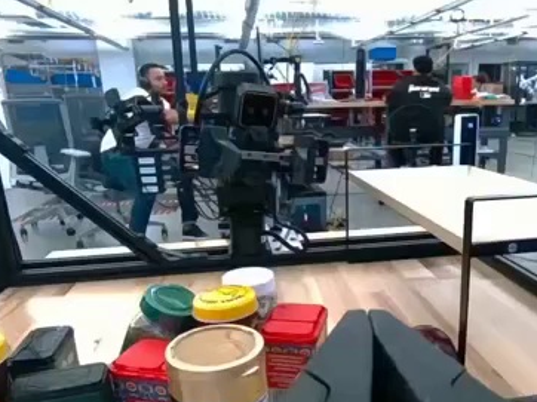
**Question:** If a box is put right beside the white-lidded jar near x=260, y=281 on its left-hand side in the picture, is it horizontally closer to the green-lidded spice jar near x=63, y=396 than the white-lidded jar near x=260, y=281 is?
**Answer:** Yes

**Question:** With 12 o'clock as straight ahead, which is closer to the direction of the green-lidded spice jar near x=63, y=396 for a viewer at the camera looking where it looks: 9 o'clock or 3 o'clock?
**Answer:** 9 o'clock

**Question:** A graduated filter darkens the photo progressively toward its bottom edge. Which of the green-lidded spice jar near x=63, y=396 or the white-lidded jar near x=260, y=281 gets darkened more?
**Answer:** The green-lidded spice jar

